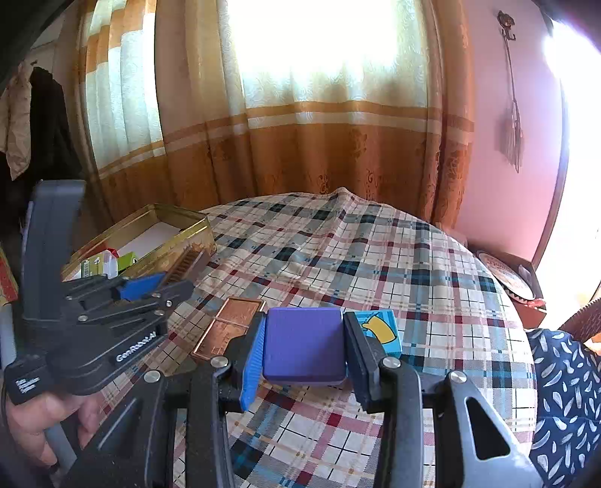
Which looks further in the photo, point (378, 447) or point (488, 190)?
point (488, 190)

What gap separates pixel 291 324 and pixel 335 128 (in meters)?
0.593

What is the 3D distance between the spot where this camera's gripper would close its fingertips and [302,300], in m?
0.092

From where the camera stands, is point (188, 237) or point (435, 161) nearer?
point (188, 237)

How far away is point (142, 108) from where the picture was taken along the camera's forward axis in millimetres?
671

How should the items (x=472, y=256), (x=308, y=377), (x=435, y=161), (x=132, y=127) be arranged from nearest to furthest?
(x=308, y=377) < (x=472, y=256) < (x=435, y=161) < (x=132, y=127)

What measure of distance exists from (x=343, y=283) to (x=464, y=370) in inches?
5.76

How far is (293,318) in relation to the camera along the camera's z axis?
0.366 ft

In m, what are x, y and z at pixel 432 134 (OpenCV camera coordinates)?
(0.308, -0.294, 0.427)

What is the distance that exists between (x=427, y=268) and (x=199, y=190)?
2.475ft

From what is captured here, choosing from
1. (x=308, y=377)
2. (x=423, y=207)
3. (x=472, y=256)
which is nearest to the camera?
(x=308, y=377)

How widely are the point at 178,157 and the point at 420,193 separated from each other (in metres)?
0.747

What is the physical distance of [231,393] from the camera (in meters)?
0.064

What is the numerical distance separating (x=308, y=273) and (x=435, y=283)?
139mm

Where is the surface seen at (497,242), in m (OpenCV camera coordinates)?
(0.709, -0.060, 0.622)

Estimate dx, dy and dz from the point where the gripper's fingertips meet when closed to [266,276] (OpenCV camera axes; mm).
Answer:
(-42, -16, 127)

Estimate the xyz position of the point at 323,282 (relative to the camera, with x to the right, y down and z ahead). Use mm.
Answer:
(21, 25, 239)

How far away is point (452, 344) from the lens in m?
0.150

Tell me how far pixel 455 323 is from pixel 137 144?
3.981ft

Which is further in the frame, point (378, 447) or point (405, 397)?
point (378, 447)

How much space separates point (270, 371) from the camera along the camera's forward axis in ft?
0.312

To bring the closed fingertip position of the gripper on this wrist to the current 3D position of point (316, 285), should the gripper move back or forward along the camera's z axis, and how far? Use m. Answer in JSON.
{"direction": "forward", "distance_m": 0.107}

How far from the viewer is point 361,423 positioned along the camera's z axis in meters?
0.118

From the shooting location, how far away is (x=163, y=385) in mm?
60

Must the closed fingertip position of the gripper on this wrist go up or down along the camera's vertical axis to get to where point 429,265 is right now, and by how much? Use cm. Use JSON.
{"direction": "up", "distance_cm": 2.9}

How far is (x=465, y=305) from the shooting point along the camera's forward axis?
17.7 centimetres

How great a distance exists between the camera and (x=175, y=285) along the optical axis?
0.543 ft
